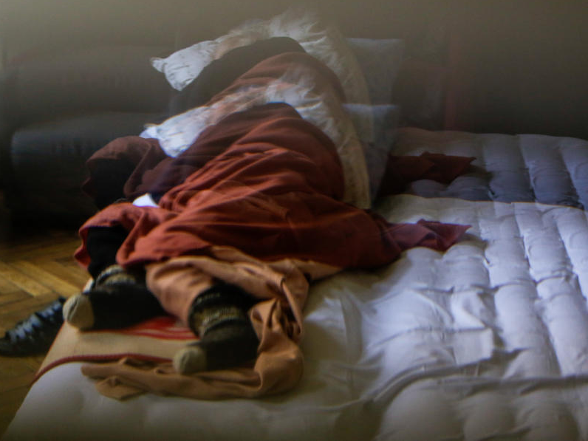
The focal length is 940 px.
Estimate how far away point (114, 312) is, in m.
2.62
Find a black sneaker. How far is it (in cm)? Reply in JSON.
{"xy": [32, 332], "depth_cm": 251.4}
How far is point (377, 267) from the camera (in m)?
2.83
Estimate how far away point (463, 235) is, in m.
2.82
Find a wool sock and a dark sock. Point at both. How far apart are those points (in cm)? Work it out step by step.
Wool sock: at (112, 301), depth ~ 263.7 cm
Dark sock: at (219, 332), depth ~ 247.4 cm
Offset in the image plane ~ 30.6 cm
Depth offset = 263.7 - 247.4 = 16.3 cm
Straight-line distance = sqrt(offset in the image plane**2 + depth offset**2) = sqrt(30.6**2 + 16.3**2) = 34.7 cm
